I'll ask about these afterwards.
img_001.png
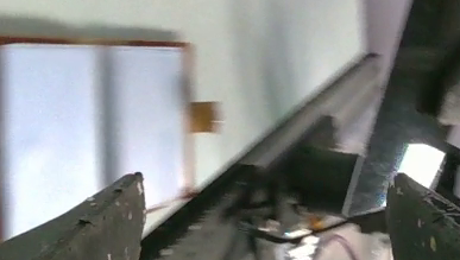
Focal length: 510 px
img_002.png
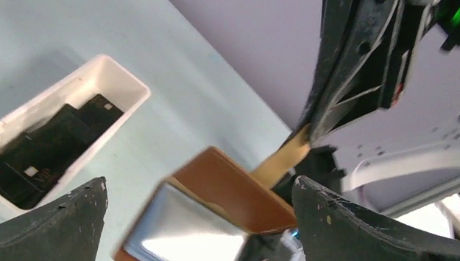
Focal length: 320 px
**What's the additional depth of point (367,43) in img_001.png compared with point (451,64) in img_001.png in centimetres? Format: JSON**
{"answer_cm": 54.8}

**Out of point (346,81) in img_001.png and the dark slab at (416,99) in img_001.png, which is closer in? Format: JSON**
{"answer": "dark slab at (416,99) in img_001.png"}

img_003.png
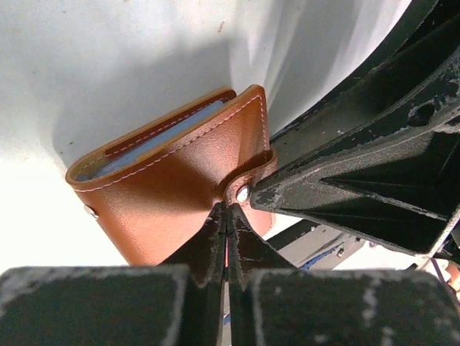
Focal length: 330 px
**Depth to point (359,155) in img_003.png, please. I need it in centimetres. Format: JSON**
{"answer_cm": 12.2}

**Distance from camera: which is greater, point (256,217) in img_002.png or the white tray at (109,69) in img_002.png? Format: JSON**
{"answer": "white tray at (109,69) in img_002.png"}

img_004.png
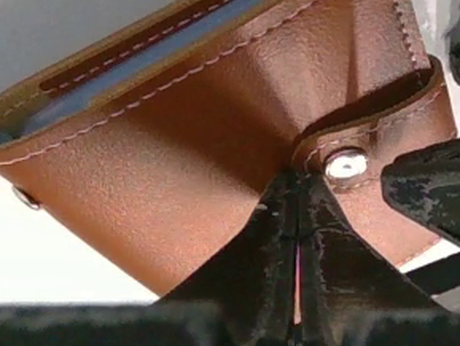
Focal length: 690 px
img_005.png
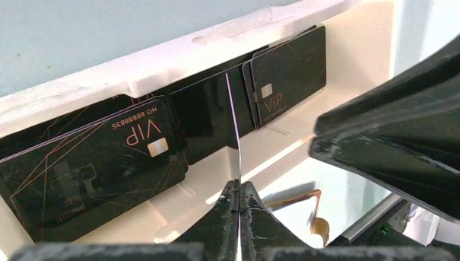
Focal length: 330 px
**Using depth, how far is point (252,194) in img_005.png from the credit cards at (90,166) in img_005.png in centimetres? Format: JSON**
{"answer_cm": 9.1}

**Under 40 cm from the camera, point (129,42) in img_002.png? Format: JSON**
{"answer": false}

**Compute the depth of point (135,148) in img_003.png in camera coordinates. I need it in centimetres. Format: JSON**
{"answer_cm": 12.1}

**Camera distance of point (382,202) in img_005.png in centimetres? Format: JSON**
{"answer_cm": 48.0}

